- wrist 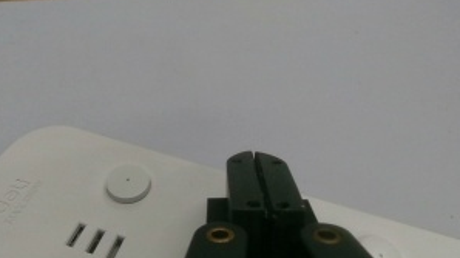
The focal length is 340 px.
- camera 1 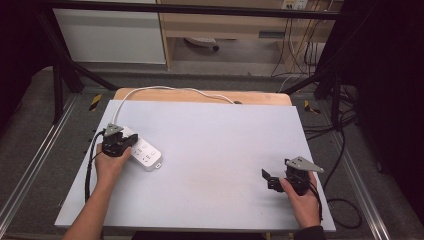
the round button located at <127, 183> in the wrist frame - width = 0.6 inches
